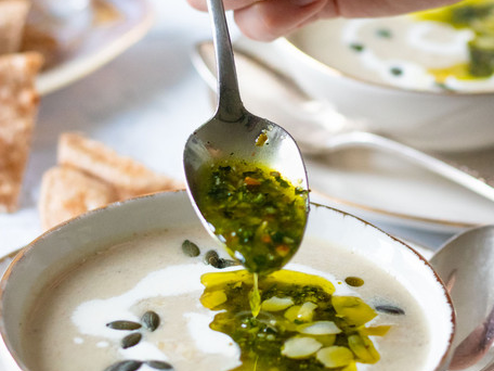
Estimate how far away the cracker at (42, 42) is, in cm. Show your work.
Edge pixels: (23, 32), (57, 59)
Actual span ≈ 2.1 cm
Span in pixels = √((57 - 23)² + (59 - 32)²) = 43 px
Focal length ≈ 2240 px
Depth = focal length · actual span / span in pixels = 2240 · 2.1 / 43 = 109.4 cm
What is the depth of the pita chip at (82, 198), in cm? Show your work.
Edge pixels: (39, 217), (112, 187)
Actual span ≈ 3.3 cm
Span in pixels = √((112 - 39)² + (217 - 187)²) = 79 px
Depth = focal length · actual span / span in pixels = 2240 · 3.3 / 79 = 93.6 cm
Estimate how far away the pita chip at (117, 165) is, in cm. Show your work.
Edge pixels: (61, 133), (176, 190)
Actual span ≈ 5.5 cm
Span in pixels = √((176 - 61)² + (190 - 133)²) = 128 px
Depth = focal length · actual span / span in pixels = 2240 · 5.5 / 128 = 96.2 cm
